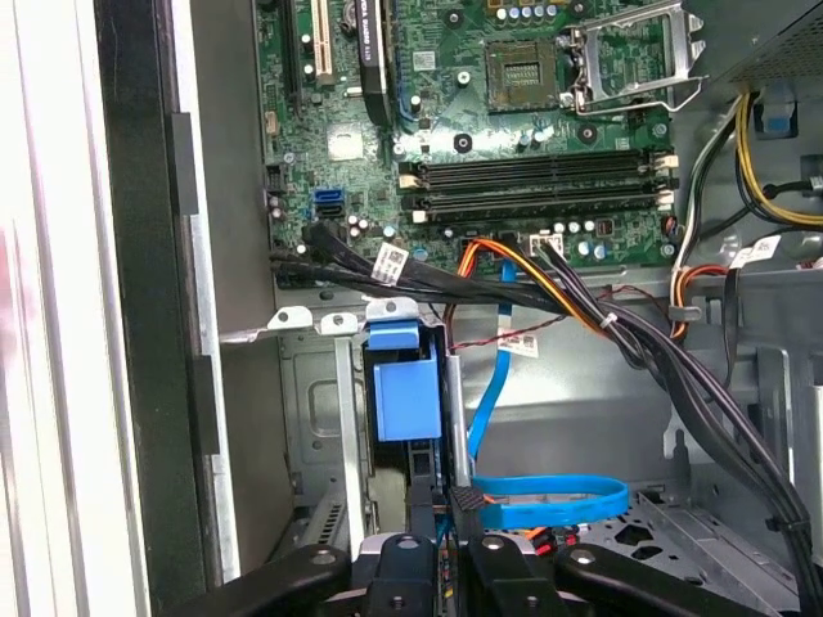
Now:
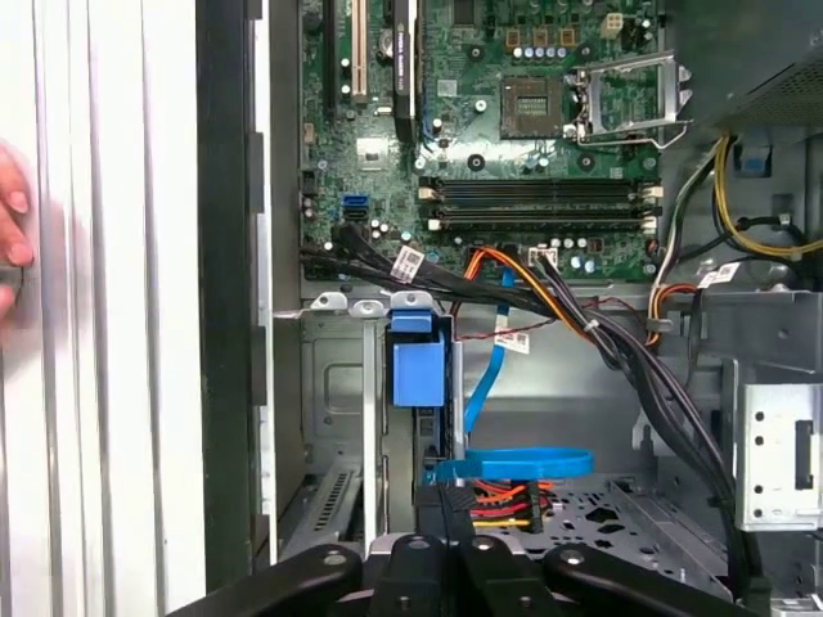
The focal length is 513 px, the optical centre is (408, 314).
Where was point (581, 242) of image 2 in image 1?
[589, 225]
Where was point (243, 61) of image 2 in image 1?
[156, 22]
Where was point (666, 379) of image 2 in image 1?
[702, 377]
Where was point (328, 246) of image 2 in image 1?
[301, 249]
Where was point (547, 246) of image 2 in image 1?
[550, 232]
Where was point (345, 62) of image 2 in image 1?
[305, 38]
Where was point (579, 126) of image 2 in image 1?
[577, 93]
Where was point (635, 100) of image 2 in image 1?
[639, 60]
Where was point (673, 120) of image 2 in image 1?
[684, 77]
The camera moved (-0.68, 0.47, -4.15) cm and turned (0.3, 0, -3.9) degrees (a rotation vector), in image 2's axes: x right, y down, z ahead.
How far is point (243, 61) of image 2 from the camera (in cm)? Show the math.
In image 1: (156, 22)
Lens distortion: small
Corrected for the turn = (156, 22) rotated by (-0.3, 0, 3.9) degrees = (177, 9)
Shift in x = 177 - 243 = -66 px
Pixels from centre = 177 - 408 = -231 px
Depth = (focal length * move right - pixels from centre * move ahead) / shift = (513 * (-0.68) - (-231) * (-4.15)) / (-66) = (-348.84 - 958.65) / (-66) = -1307.49 / (-66) = 19.8 cm
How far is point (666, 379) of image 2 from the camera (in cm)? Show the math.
In image 1: (702, 377)
Lens distortion: small
Corrected for the turn = (702, 377) rotated by (-0.3, 0, 3.9) degrees = (697, 400)
Shift in x = 697 - 666 = 31 px
Pixels from centre = 697 - 408 = 289 px
Depth = (focal length * move right - pixels from centre * move ahead) / shift = (513 * (-0.68) - 289 * (-4.15)) / 31 = (-348.84 - (-1199.35)) / 31 = 850.51 / 31 = 27.4 cm
